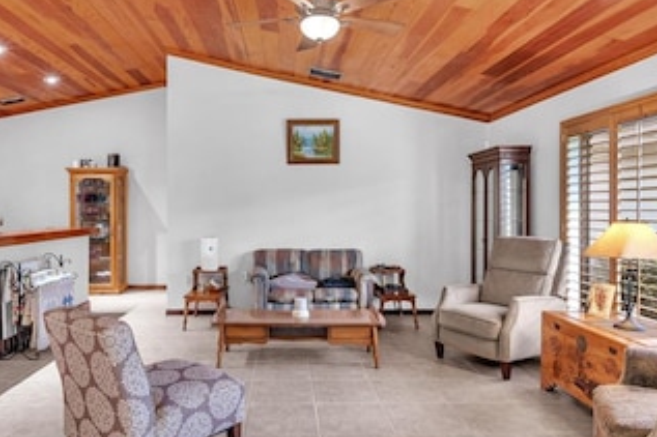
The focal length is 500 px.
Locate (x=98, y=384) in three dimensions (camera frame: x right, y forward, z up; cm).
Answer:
(-97, 202, -69)

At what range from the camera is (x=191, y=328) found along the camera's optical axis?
5388 millimetres

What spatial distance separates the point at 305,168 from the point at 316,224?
2.35 ft

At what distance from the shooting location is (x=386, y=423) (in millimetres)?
3084

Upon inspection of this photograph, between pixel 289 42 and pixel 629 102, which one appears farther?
pixel 289 42

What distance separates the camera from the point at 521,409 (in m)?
3.38

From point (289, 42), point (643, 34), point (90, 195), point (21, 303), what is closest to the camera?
point (643, 34)

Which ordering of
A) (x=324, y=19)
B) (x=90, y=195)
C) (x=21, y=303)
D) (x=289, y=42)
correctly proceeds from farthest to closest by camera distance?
(x=90, y=195) > (x=289, y=42) > (x=21, y=303) > (x=324, y=19)

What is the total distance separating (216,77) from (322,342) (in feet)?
11.4

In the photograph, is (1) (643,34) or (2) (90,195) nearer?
(1) (643,34)

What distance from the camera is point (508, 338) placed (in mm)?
3916

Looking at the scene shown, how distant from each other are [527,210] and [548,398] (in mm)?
2359

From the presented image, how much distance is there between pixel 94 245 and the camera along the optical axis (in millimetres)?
7270

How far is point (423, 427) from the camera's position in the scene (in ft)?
9.99

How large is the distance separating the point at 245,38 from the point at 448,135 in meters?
2.85

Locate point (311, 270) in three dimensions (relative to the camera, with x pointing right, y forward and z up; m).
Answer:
(-0.23, 5.87, -0.61)

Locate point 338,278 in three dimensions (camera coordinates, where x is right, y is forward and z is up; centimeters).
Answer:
(9, 575, -69)

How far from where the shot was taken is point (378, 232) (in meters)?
6.31

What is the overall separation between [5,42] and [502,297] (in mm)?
5183

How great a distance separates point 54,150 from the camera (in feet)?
25.0

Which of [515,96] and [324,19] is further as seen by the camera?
[515,96]

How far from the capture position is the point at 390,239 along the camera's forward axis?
633 centimetres

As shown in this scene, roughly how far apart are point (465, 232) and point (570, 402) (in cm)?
311
